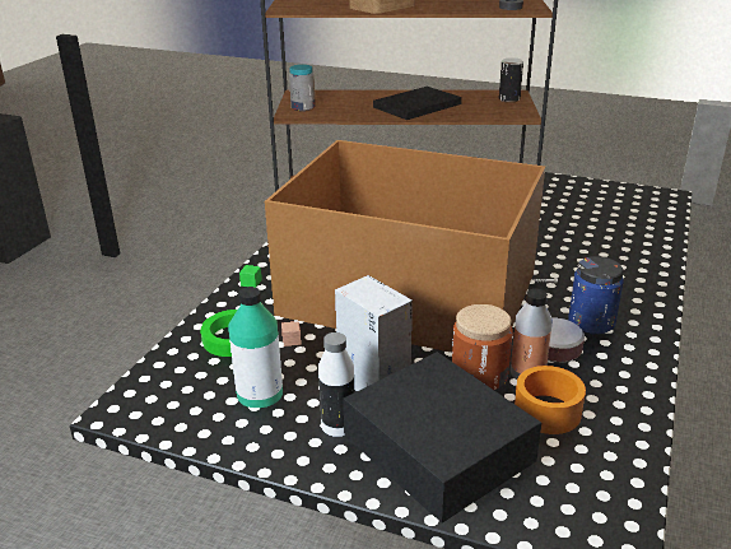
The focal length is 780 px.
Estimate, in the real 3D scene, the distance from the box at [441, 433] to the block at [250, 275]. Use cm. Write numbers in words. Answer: Fifty-eight centimetres
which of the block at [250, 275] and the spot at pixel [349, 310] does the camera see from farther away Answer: The block at [250, 275]
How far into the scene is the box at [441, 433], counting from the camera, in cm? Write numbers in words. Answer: One hundred centimetres
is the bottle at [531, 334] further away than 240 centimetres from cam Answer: No
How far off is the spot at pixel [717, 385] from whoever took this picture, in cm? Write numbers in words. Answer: Two hundred sixty-one centimetres
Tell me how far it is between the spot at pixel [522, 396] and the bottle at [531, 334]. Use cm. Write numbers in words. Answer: Ten centimetres
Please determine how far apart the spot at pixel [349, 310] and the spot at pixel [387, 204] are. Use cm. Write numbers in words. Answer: Forty-five centimetres
